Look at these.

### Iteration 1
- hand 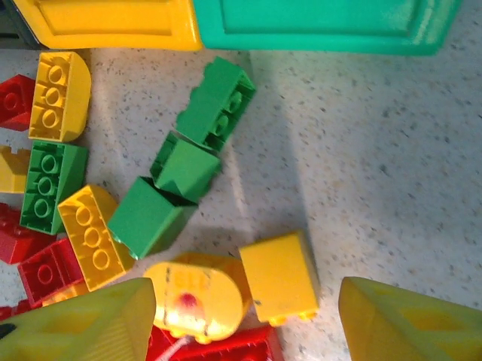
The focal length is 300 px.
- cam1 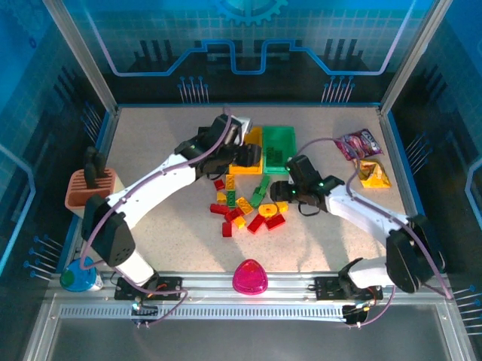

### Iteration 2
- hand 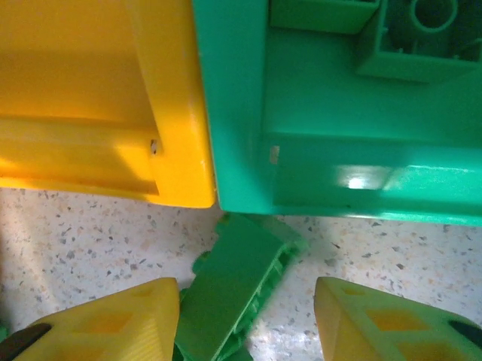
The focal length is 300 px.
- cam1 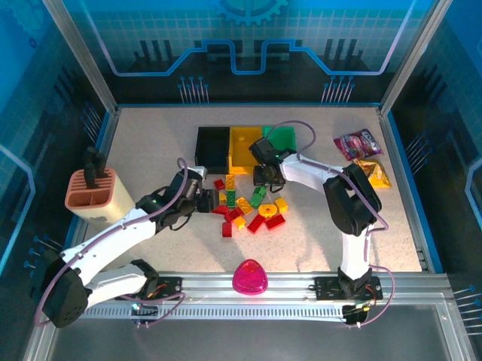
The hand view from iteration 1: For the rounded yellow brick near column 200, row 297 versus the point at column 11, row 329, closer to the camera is the point at column 11, row 329.
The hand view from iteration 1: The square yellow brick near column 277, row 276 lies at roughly 0.148 m from the camera.
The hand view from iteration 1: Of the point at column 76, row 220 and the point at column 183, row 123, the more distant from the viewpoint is the point at column 76, row 220.
